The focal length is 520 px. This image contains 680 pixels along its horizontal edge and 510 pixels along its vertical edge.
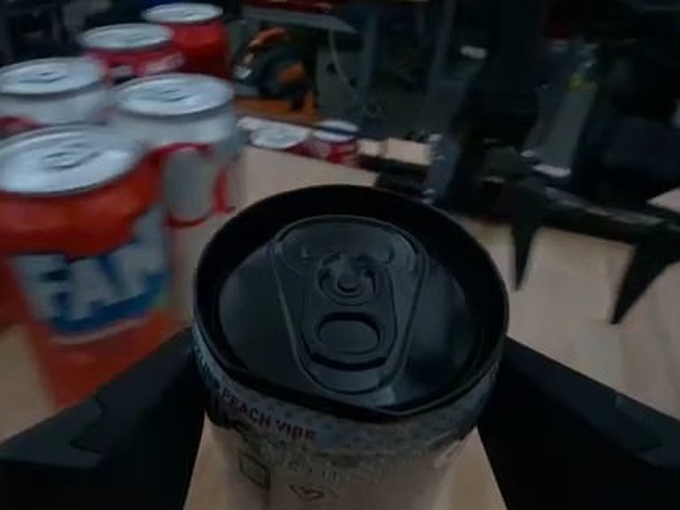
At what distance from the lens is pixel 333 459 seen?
7.9cm

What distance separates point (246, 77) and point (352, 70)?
946 mm

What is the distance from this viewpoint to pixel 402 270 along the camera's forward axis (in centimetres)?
9.4

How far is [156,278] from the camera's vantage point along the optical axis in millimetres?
197

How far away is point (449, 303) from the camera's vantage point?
91 mm

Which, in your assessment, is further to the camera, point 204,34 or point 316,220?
point 204,34

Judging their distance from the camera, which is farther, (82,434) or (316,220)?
(316,220)

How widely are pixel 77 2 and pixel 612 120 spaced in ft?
11.472

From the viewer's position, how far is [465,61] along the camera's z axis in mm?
2862

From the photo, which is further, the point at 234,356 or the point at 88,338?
the point at 88,338

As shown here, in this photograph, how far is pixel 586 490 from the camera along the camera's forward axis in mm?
71

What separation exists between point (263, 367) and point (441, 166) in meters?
0.692

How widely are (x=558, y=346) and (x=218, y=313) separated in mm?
493

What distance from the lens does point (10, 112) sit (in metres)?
0.226

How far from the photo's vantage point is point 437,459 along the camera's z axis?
0.085 m

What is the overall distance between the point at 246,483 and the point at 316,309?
3.5 cm

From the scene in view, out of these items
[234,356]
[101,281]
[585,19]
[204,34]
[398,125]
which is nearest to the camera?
[234,356]

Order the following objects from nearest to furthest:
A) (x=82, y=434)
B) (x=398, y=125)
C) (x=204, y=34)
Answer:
1. (x=82, y=434)
2. (x=204, y=34)
3. (x=398, y=125)

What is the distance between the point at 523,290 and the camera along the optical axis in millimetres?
581

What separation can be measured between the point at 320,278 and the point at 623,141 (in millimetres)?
347

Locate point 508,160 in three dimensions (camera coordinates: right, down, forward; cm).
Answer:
(12.6, -7.2, 40.6)

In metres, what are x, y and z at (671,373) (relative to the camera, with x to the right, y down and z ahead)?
(0.304, 0.110, 0.502)

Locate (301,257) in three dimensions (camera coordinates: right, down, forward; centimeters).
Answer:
(-0.7, 0.0, 9.3)
